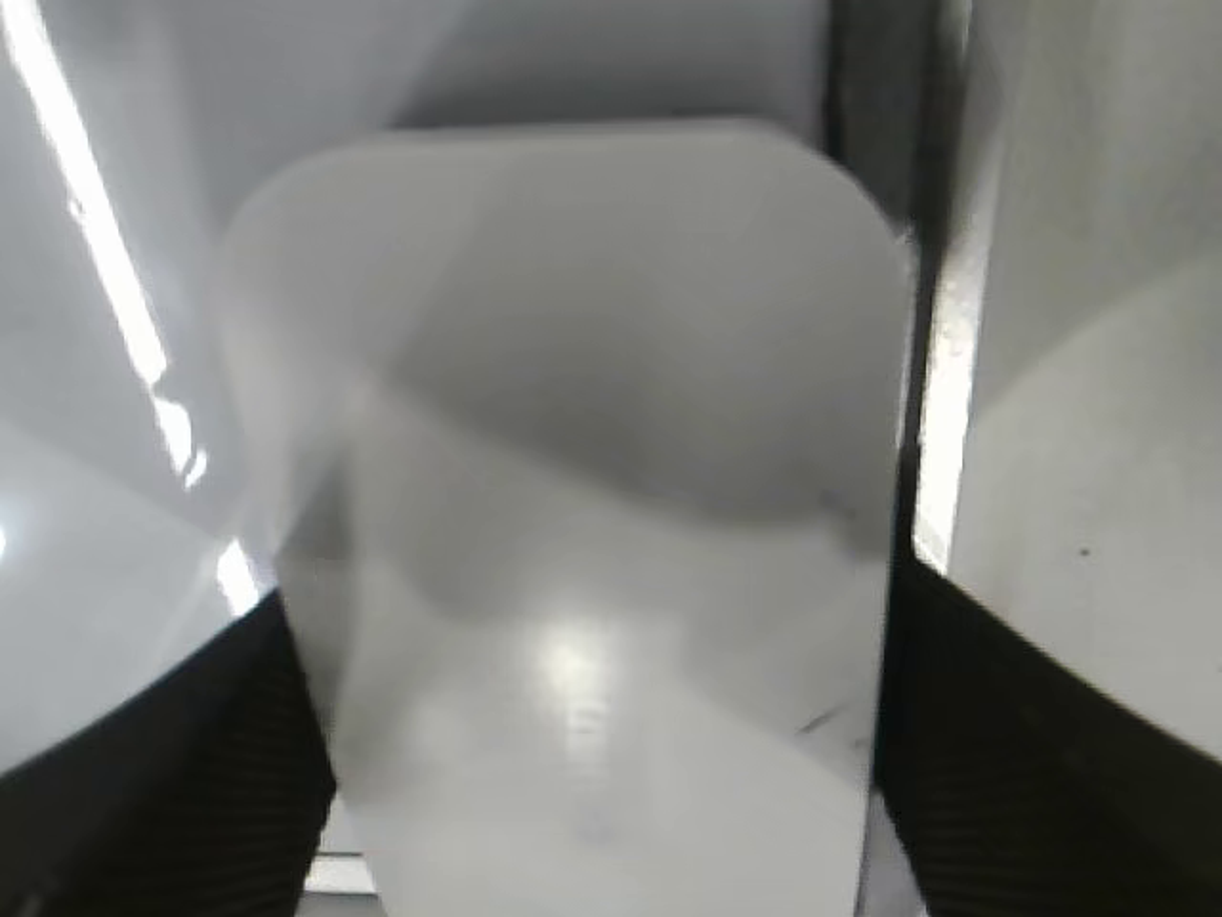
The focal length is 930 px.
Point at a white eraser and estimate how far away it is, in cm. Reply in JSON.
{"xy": [594, 383], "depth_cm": 8.9}
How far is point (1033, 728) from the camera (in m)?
0.079
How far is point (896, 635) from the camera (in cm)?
10.4
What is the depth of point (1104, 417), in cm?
12.6
